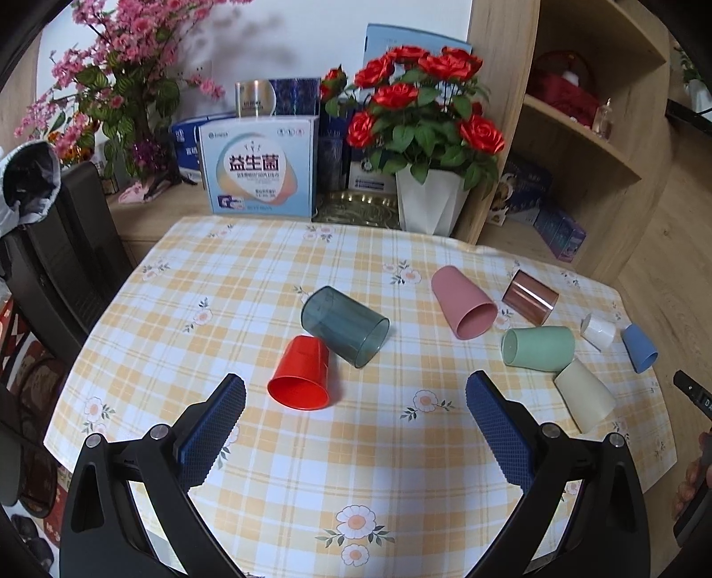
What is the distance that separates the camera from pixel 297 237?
20.74 inches

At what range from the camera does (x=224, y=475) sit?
22.1 cm

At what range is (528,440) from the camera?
6.4 cm

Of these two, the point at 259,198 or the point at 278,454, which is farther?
the point at 259,198

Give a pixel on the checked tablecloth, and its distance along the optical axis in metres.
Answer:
(276, 480), 0.229 metres

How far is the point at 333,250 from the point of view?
1.671 ft

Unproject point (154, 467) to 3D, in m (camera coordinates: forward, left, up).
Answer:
(0.048, 0.054, -0.047)

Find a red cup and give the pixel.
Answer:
[303, 374]

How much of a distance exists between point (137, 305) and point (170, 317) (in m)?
0.087

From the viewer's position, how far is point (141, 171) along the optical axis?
0.675 metres

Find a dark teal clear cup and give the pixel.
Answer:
(345, 326)

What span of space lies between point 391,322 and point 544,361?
24.2cm

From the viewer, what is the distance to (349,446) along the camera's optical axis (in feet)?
0.875

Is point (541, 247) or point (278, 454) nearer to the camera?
point (278, 454)

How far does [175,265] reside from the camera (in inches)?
17.26

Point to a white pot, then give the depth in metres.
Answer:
[427, 205], 0.512 metres

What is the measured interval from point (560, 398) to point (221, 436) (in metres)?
0.451

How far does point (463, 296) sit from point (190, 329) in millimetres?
395

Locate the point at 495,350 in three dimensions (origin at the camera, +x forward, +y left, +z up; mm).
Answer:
(377, -216, -85)

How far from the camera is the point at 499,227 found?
72.6 cm

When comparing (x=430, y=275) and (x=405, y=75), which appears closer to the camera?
(x=405, y=75)

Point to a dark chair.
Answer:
(67, 249)
